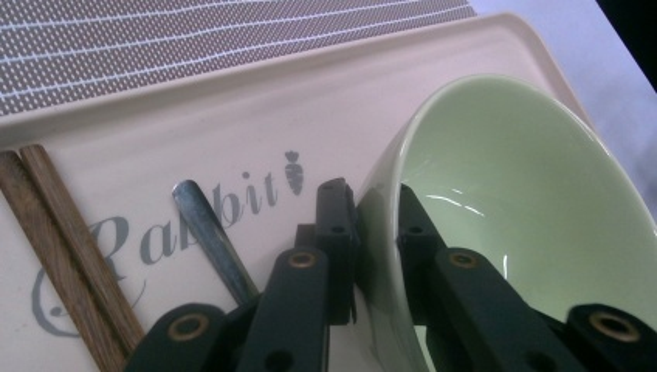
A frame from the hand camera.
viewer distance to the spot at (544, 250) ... 13 cm
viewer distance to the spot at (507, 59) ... 26 cm
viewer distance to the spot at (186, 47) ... 15 cm
